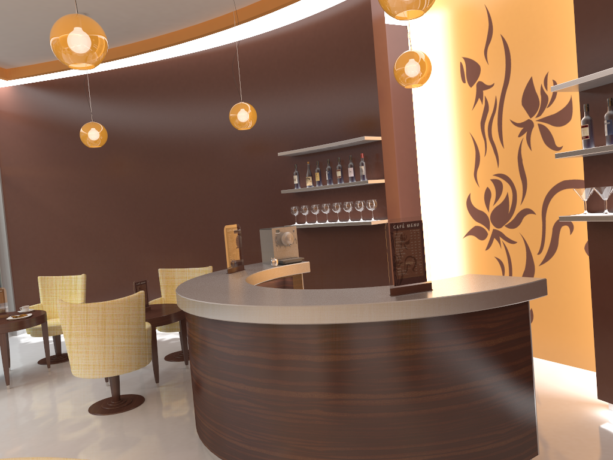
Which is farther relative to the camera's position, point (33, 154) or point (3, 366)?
point (33, 154)

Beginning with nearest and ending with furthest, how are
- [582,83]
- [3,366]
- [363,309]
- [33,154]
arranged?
[363,309]
[582,83]
[3,366]
[33,154]

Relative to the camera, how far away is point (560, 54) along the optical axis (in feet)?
14.9

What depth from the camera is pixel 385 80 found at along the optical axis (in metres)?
5.59

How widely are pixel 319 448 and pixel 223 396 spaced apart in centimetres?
70

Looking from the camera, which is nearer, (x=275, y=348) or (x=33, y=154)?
(x=275, y=348)

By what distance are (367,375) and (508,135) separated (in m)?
3.27

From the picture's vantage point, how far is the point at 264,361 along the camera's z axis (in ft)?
9.79

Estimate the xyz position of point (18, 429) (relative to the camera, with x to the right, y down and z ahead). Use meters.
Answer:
(-2.37, 1.63, 4.36)

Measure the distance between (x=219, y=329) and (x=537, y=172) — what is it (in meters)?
3.30

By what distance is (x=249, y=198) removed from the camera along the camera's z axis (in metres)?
6.91

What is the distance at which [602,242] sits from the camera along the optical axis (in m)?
3.57

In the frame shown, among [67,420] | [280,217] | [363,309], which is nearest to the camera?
[363,309]

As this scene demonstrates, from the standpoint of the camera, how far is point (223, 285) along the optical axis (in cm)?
385

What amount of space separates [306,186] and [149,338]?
252 cm

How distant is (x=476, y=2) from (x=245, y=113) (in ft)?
8.42

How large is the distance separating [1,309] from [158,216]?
2356 millimetres

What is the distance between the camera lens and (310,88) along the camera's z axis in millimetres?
6213

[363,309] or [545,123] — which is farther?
[545,123]

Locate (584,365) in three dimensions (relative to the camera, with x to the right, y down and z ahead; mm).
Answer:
(2422, 1181, 4624)

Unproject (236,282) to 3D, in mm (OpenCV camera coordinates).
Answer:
(-524, 390, 3954)

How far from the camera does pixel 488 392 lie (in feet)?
9.38

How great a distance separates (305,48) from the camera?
6.21 meters
